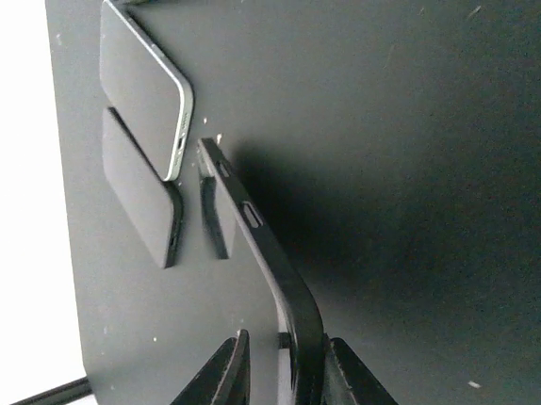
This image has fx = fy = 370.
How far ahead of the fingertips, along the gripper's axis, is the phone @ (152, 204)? 18.6 centimeters or so.
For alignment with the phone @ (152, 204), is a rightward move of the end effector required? No
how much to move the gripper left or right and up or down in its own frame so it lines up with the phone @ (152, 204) Move the gripper 10.1 centimeters to the left and 3.3 centimeters down.
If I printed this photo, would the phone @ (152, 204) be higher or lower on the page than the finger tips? In the photo, the phone @ (152, 204) appears higher than the finger tips.
